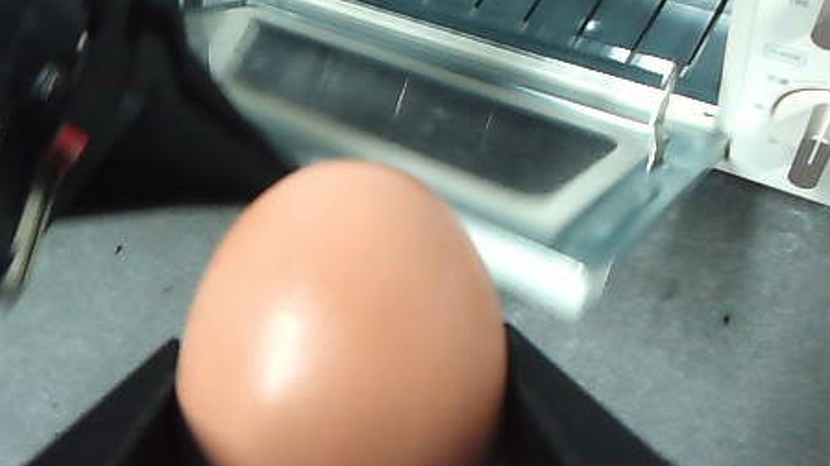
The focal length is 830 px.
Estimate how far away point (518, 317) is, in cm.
37.6
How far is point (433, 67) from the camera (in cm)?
43.7
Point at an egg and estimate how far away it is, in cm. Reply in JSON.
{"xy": [344, 355], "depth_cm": 8.9}
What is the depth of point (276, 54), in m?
0.508
